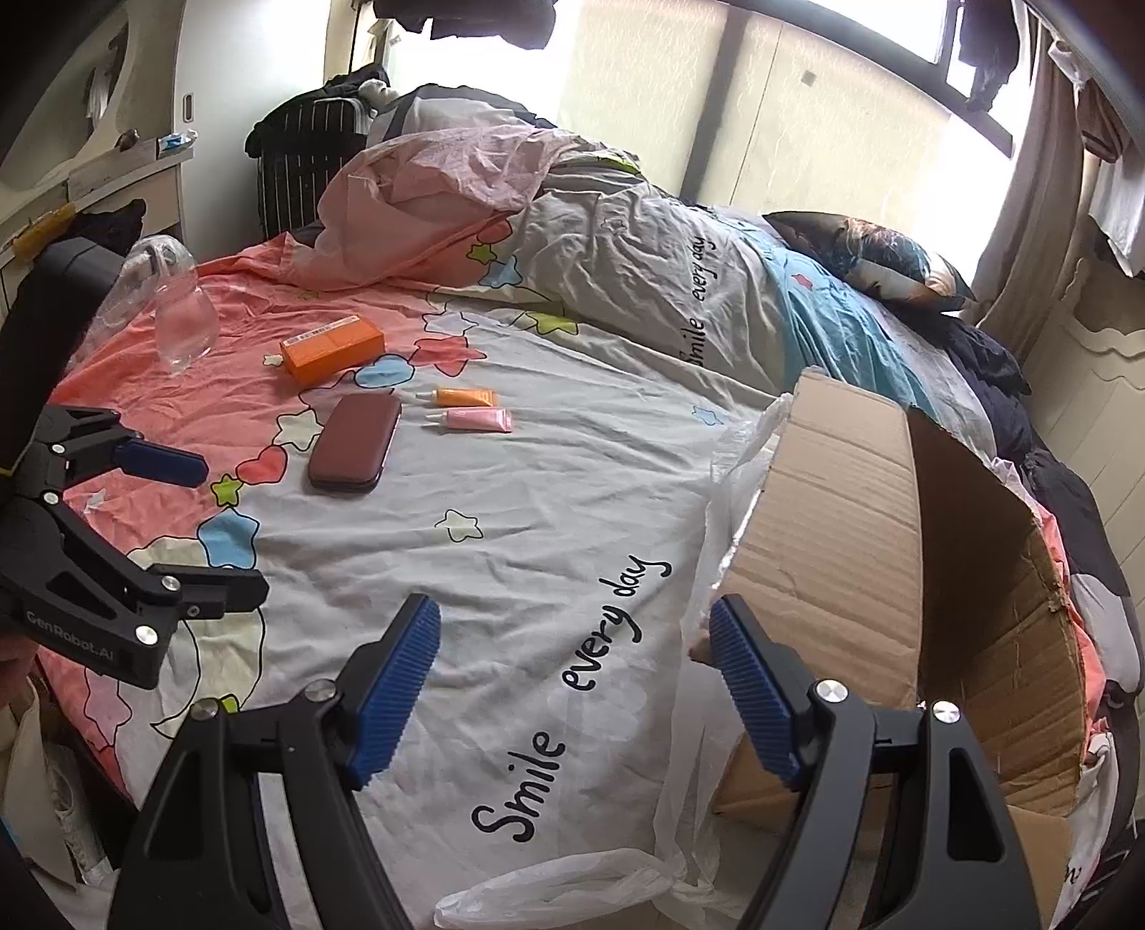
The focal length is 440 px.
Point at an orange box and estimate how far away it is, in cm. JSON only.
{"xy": [320, 353], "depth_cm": 36.3}
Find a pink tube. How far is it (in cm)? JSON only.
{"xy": [459, 418], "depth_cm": 35.9}
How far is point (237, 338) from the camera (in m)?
0.410
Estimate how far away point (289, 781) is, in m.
0.046
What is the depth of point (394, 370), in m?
0.400
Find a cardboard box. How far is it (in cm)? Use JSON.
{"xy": [884, 554], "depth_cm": 13.5}
